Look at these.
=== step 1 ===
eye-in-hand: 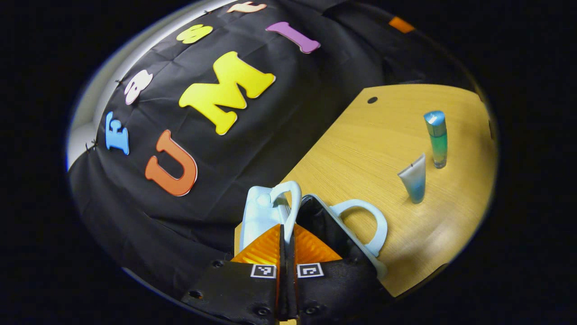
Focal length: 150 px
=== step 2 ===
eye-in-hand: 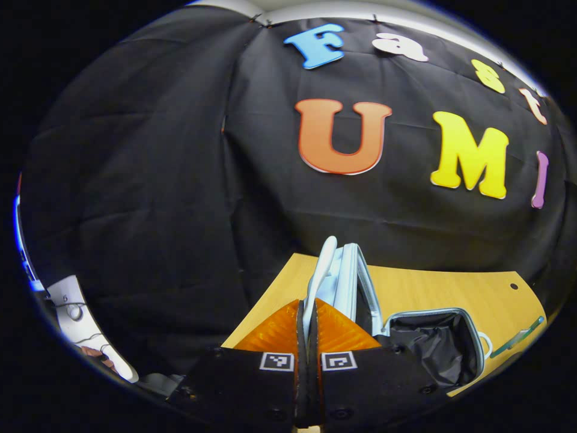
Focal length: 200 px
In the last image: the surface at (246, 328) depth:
34 centimeters.
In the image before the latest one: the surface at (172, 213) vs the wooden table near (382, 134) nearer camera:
The wooden table near (382, 134).
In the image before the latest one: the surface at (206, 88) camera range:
44 centimeters.
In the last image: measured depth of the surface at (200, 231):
63 centimeters.
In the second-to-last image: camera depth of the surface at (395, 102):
38 centimeters.
